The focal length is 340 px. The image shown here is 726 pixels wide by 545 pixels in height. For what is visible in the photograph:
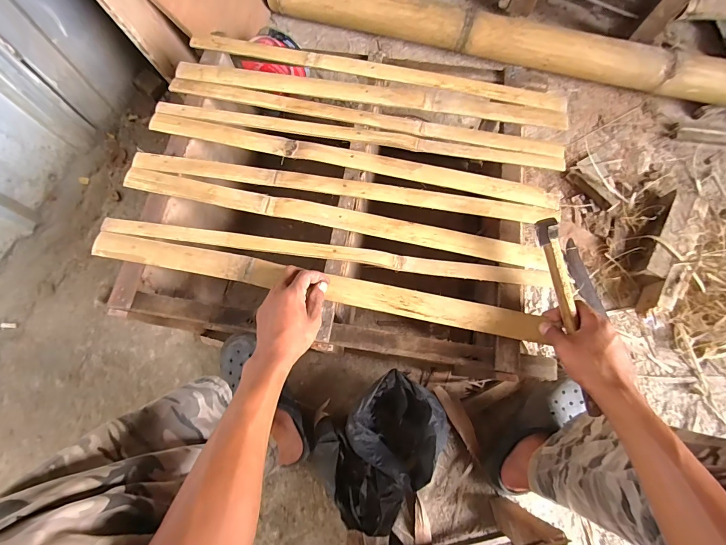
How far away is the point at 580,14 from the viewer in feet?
3.150

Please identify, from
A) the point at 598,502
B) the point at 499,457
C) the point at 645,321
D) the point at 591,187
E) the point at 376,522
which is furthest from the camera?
the point at 591,187

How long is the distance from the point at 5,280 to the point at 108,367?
1.124 feet

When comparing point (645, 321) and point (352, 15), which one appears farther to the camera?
point (352, 15)

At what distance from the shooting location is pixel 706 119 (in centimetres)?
87.2

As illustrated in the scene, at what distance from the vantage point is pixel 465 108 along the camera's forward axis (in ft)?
1.907

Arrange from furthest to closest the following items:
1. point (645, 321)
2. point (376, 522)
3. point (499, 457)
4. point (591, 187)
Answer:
1. point (591, 187)
2. point (645, 321)
3. point (499, 457)
4. point (376, 522)

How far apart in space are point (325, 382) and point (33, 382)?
0.616 m

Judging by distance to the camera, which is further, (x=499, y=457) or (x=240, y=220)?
(x=240, y=220)

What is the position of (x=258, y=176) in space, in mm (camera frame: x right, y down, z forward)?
(-169, -154, 549)

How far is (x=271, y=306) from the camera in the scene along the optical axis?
427 millimetres

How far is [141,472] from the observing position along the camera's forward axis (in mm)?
323

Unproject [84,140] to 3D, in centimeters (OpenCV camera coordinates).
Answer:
(-71.6, -33.9, 87.3)

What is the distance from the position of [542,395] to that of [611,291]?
31.3 cm

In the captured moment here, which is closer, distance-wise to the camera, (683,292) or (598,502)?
(598,502)

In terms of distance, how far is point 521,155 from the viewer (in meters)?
0.555

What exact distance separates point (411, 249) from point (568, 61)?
2.396 ft

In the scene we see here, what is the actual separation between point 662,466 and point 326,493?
0.546 m

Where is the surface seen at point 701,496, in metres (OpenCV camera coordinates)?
(0.287, 0.190, 0.288)

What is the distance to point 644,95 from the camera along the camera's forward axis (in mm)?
872

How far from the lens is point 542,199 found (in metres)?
0.529

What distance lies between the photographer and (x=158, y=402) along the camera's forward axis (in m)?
0.421

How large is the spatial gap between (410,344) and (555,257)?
22.1 centimetres
